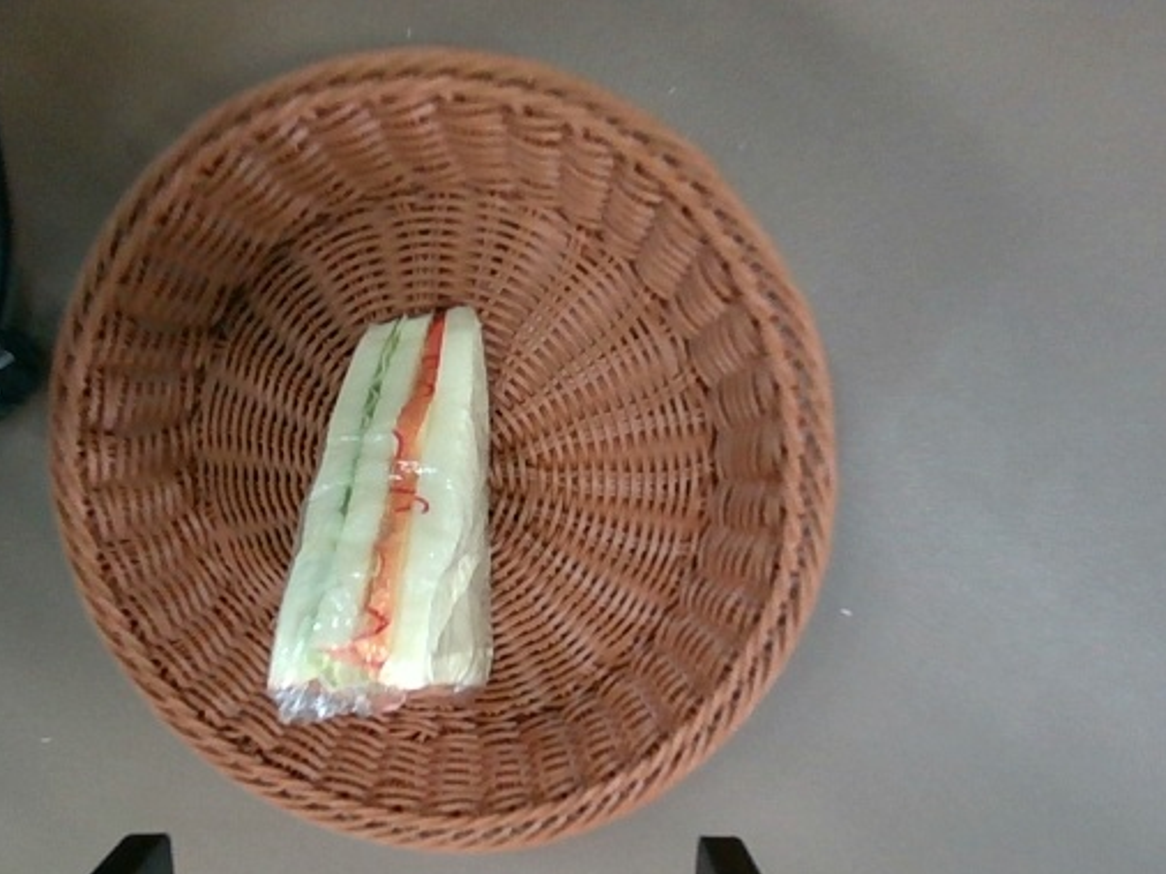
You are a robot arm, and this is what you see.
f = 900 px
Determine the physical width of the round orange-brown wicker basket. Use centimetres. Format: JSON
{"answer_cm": 29.0}
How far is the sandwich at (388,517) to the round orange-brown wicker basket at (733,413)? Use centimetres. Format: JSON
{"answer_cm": 13.5}
